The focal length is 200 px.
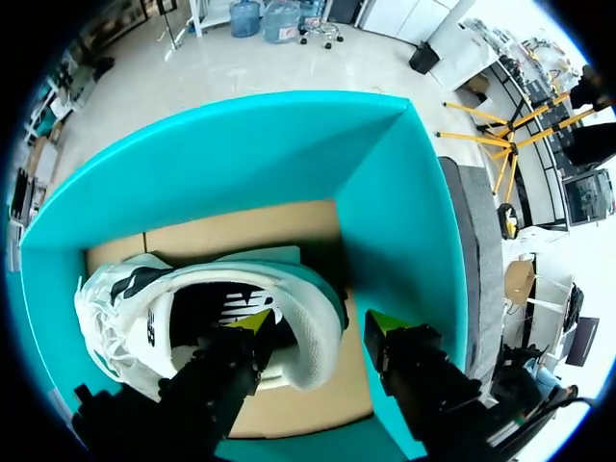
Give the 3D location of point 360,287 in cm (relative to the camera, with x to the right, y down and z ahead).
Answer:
(3.5, 4.5, 17.4)

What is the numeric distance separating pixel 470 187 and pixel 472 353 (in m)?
0.282

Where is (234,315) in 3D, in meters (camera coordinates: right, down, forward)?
(-0.065, 0.058, 0.133)

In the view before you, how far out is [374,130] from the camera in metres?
0.087

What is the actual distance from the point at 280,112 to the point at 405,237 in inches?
3.24

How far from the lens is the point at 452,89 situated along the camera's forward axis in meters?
1.402

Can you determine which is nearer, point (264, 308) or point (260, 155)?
point (260, 155)

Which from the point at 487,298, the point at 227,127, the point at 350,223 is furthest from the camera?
the point at 487,298

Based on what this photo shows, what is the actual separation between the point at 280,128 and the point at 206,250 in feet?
0.473

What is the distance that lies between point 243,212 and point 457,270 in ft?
0.569

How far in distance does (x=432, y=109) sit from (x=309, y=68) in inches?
41.81

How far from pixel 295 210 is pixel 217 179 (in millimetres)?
94

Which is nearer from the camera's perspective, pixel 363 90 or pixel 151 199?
pixel 151 199

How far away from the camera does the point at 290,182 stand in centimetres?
13.7

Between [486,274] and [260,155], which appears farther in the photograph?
[486,274]

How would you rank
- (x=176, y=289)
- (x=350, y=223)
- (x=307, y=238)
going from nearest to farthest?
(x=176, y=289)
(x=350, y=223)
(x=307, y=238)

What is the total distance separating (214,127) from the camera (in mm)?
60

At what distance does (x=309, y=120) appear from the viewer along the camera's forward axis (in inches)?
2.85

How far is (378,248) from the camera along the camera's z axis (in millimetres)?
130

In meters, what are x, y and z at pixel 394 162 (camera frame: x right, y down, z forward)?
(0.037, -0.038, 0.092)

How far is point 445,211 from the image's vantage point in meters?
0.069

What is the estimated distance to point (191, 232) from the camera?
16.7cm

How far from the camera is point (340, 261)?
194 millimetres
